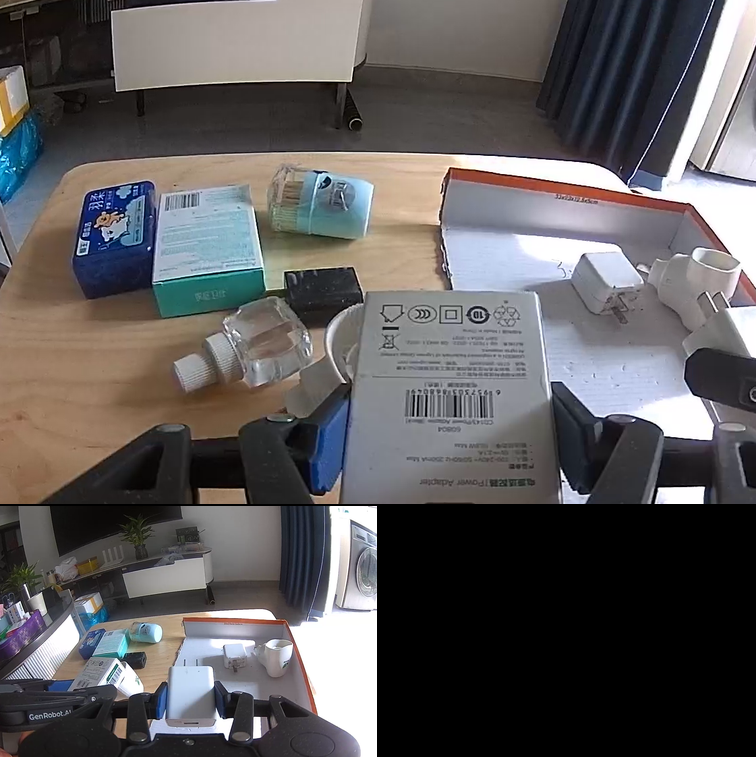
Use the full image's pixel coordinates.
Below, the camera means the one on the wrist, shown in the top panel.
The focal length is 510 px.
[request] Give the true size of the toothpick jar near x=323, y=204 along its longest axis. Give it in centimeters.
[reply] It comes to about 7.1 cm.
[request] how wide is the toothpick jar near x=323, y=204, more than 5.7 cm?
[reply] no
[request] Which one is more in the foreground, the blue tin near x=115, y=237 or the wooden table near x=83, y=373?
[reply] The wooden table is in front.
[request] need distance the wooden table near x=83, y=373 to the white power adapter box near x=452, y=393
Give it in centimeters.
[reply] Close to 22.9 cm.
